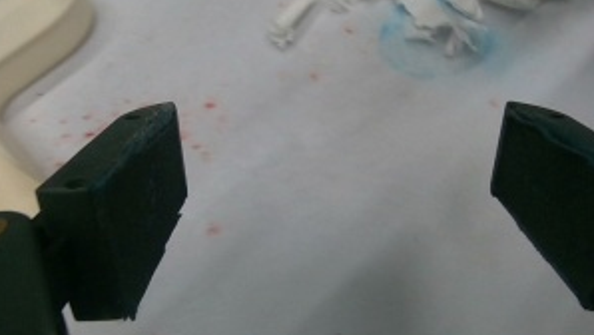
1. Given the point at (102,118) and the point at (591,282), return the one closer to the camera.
The point at (591,282).
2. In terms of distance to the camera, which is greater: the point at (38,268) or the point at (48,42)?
The point at (48,42).
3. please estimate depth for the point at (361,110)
6.5 inches.
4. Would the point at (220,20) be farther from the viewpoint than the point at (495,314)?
Yes.
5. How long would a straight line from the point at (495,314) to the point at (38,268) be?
4.3 inches.
